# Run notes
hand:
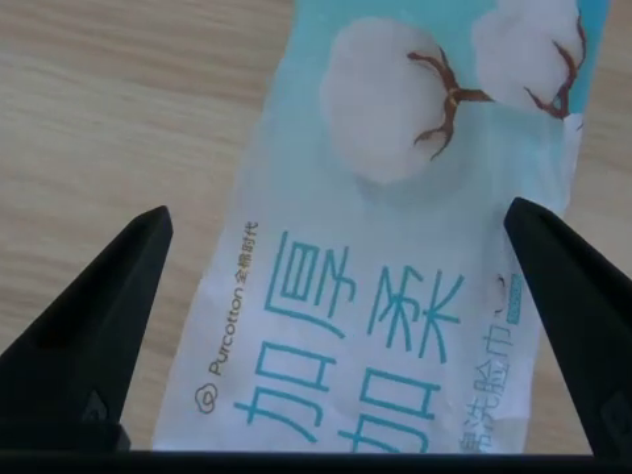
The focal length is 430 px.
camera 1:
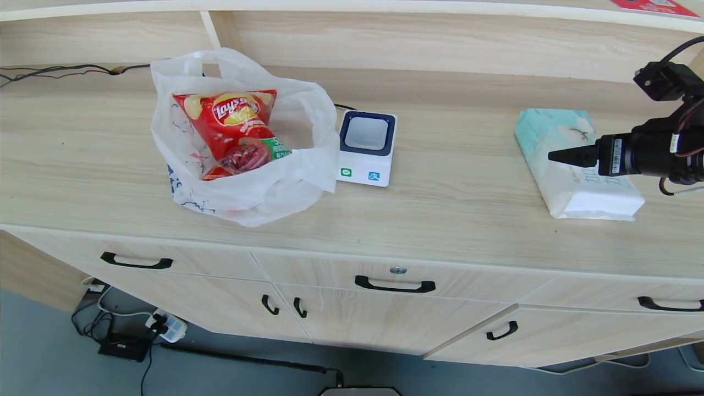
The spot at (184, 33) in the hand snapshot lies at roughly 19.3 cm from the camera.
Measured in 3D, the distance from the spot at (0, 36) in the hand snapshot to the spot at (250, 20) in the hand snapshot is 11.4 cm.
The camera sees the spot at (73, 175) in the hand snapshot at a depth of 18.3 cm.
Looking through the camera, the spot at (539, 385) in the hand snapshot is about 17.9 cm away.
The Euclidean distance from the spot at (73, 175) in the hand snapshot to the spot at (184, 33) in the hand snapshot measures 8.1 cm.
